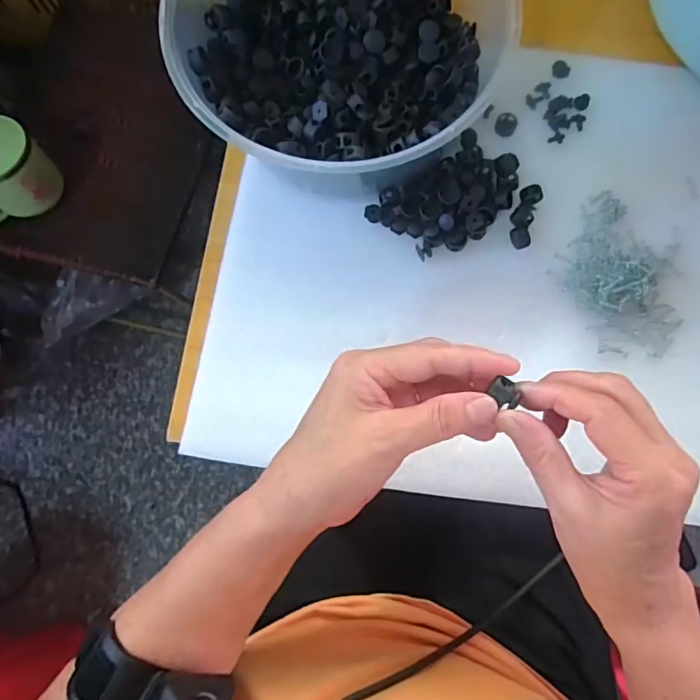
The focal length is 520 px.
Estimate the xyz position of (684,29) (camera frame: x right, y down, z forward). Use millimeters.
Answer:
(274, -262, 390)

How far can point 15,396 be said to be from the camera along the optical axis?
105.7 centimetres

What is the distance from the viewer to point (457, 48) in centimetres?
40.9

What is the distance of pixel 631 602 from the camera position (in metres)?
0.25

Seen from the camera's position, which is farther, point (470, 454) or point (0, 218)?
point (0, 218)

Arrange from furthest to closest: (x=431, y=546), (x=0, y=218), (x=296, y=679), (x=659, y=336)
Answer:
(x=0, y=218)
(x=431, y=546)
(x=659, y=336)
(x=296, y=679)

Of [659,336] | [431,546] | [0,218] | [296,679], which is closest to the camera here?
[296,679]

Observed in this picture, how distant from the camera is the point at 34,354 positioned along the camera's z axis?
1.07 m

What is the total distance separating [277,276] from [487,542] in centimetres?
27.2

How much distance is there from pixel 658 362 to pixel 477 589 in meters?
0.23

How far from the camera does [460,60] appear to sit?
39.9 cm

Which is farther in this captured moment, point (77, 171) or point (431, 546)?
point (77, 171)

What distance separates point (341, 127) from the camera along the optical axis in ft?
1.21

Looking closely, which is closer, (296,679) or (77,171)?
(296,679)

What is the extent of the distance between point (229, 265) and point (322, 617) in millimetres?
276

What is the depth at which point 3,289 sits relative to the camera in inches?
40.47

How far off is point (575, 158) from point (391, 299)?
0.659 ft

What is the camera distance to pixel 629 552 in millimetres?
239

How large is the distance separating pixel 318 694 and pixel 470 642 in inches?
4.26

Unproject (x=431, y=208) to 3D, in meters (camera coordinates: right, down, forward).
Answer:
(0.067, -0.113, 0.402)

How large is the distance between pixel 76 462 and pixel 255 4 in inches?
34.28

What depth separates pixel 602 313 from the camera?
15.44 inches

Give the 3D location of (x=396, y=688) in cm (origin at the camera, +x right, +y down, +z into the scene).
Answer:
(3.2, 21.5, 33.3)
